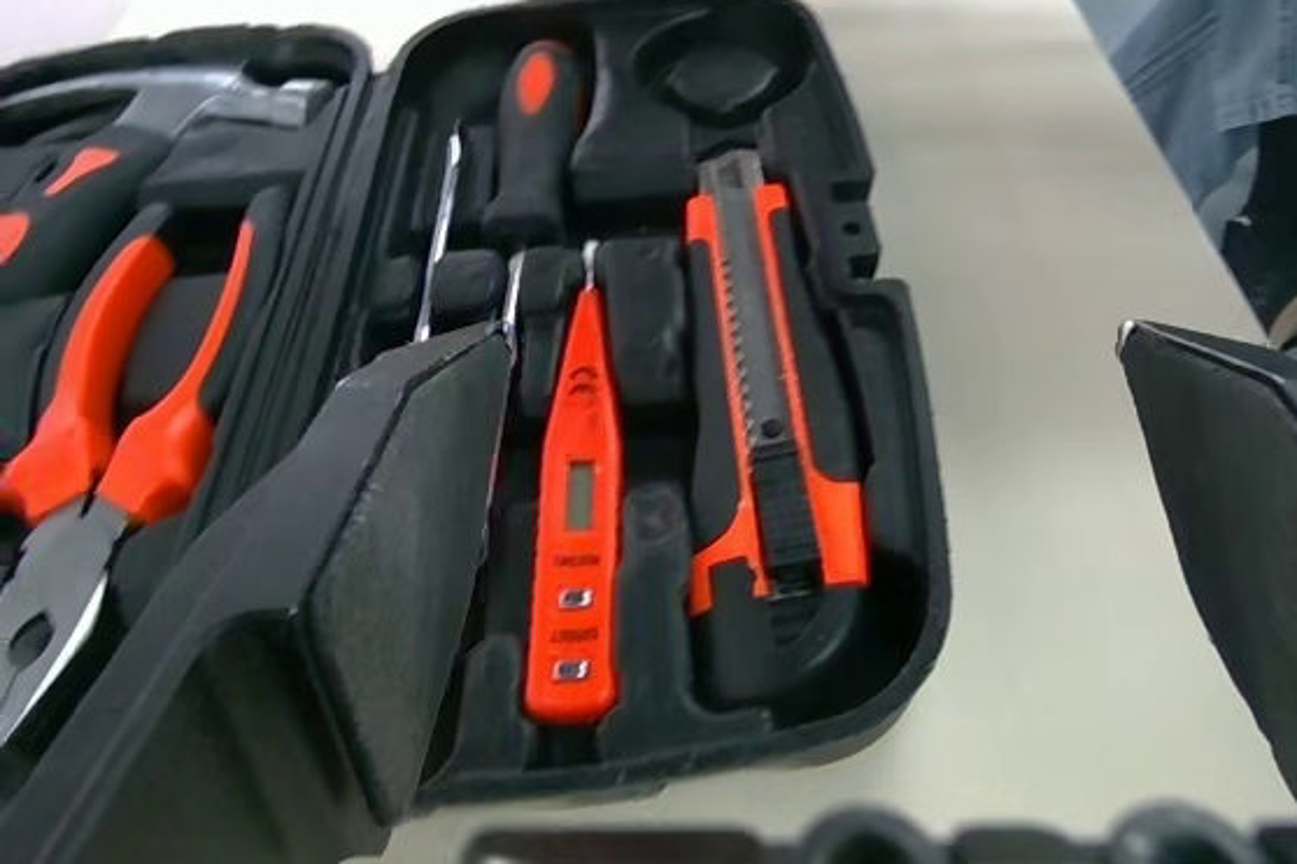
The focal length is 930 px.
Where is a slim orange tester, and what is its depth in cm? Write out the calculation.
Position in the image: (573, 541)
Endpoints: (539, 501), (621, 504)
Apparent size = sqrt((621 - 539)^2 + (504 - 501)^2) = 82 px
True size: about 1.7 cm
Distance from the camera = focal length * true size / apparent size = 930 * 1.7 / 82 = 19.3 cm
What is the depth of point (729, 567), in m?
0.184
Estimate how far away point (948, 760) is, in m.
0.173
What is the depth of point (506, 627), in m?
0.177
